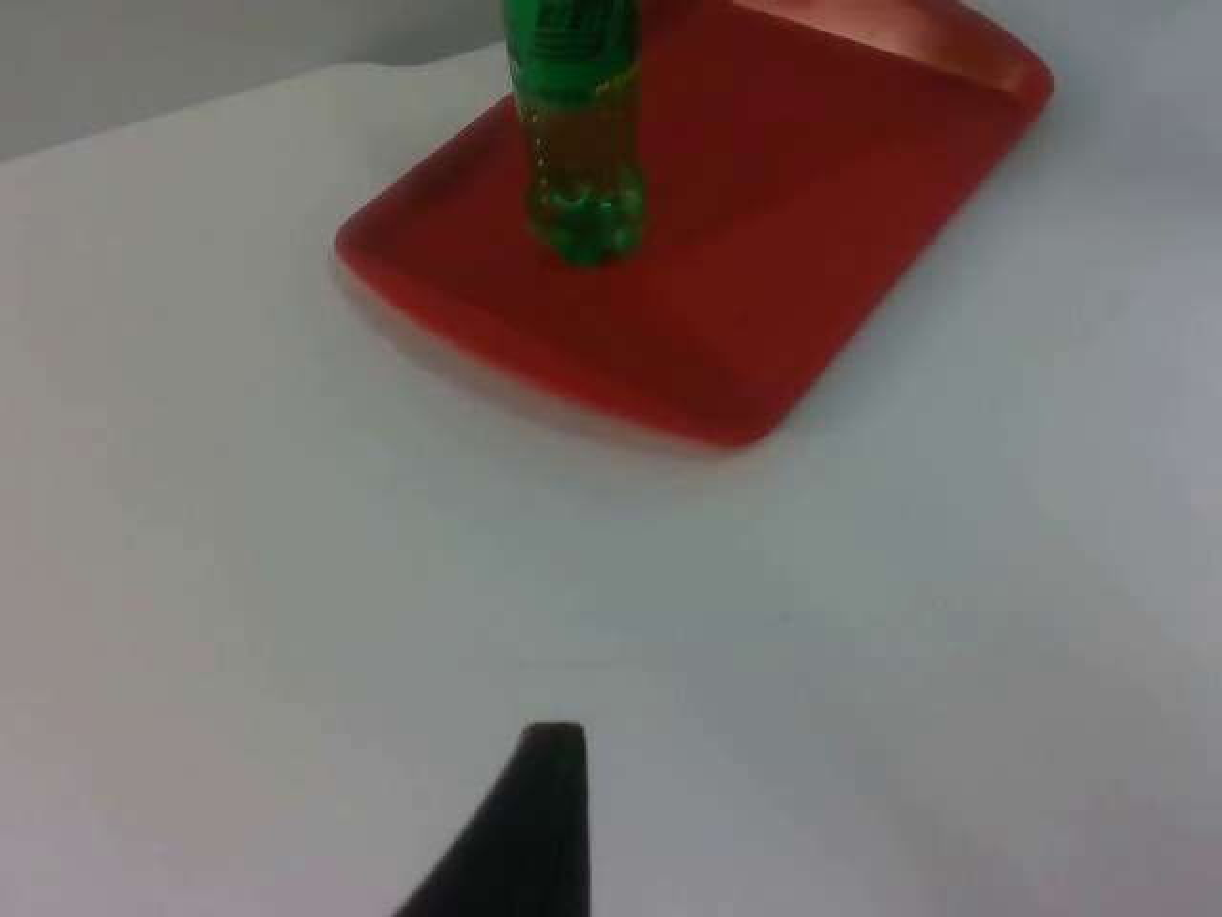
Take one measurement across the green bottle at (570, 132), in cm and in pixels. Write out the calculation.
Real size ≈ 5.4 cm
Edge pixels: (526, 134), (639, 131)
Size in pixels = sqrt((639 - 526)^2 + (134 - 131)^2) = 113 px
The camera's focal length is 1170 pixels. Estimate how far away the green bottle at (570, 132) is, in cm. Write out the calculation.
Distance = focal length * real size / size in pixels = 1170 * 5.4 / 113 = 55.9 cm
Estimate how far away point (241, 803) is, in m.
0.419
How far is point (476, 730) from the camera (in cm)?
43.5
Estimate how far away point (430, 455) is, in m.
0.522
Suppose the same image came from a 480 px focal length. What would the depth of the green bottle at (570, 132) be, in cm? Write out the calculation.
Distance = focal length * real size / size in pixels = 480 * 5.4 / 113 = 22.9 cm
